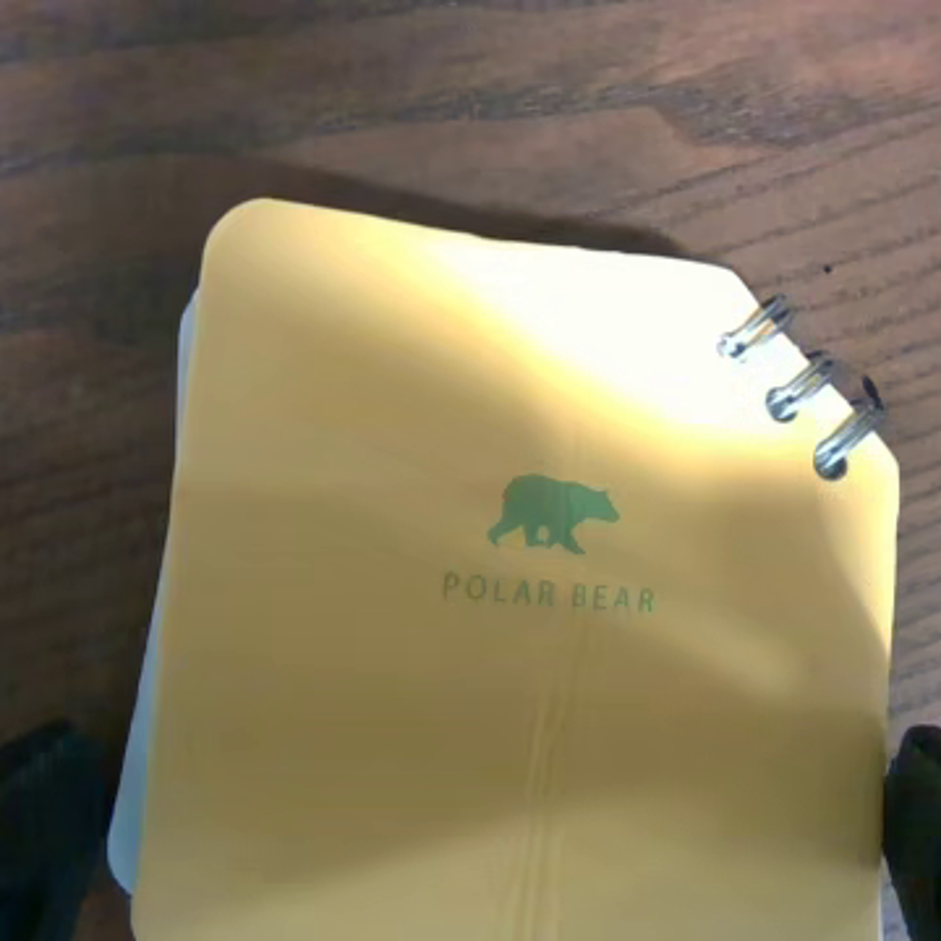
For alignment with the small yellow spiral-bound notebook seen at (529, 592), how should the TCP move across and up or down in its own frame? 5 mm right, 21 mm up
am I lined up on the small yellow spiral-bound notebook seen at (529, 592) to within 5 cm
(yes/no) yes
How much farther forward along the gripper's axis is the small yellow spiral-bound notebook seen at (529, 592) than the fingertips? 5 mm
